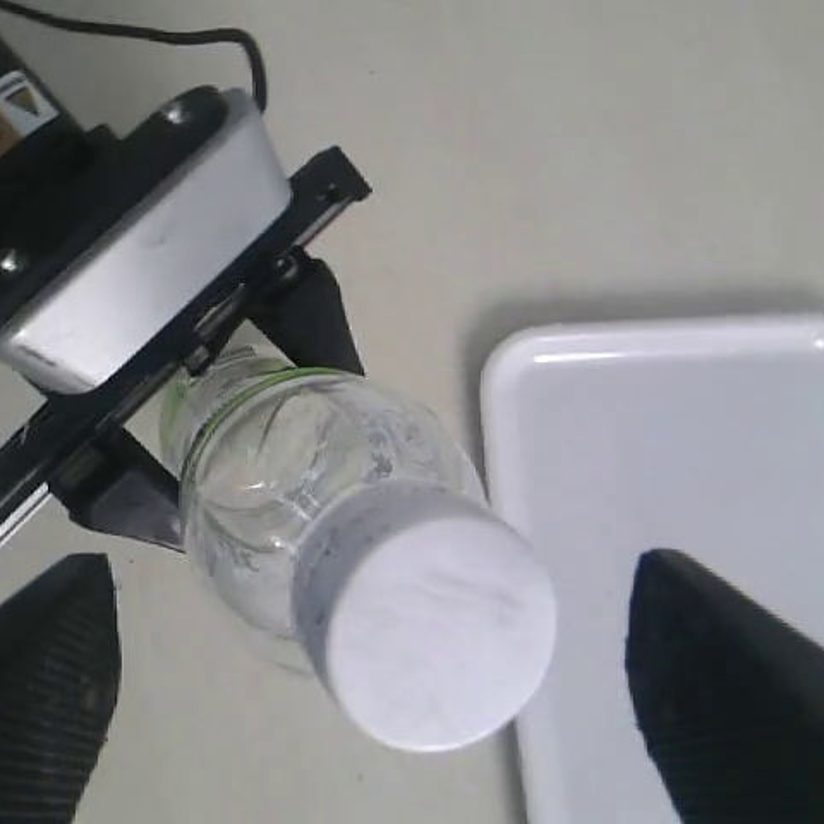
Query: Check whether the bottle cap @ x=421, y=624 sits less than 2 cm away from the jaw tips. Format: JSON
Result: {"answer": true}
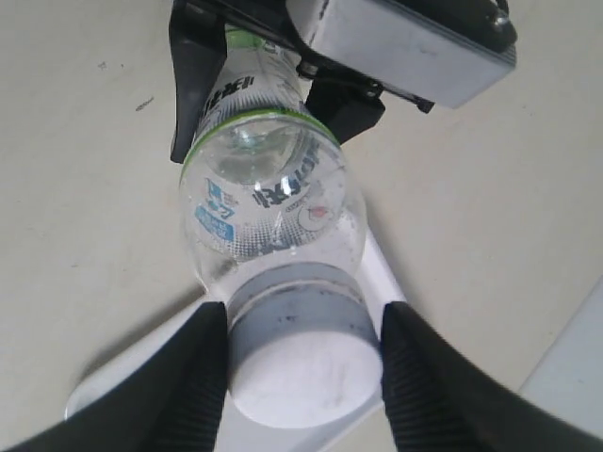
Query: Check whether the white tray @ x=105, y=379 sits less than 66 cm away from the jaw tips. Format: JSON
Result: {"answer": true}
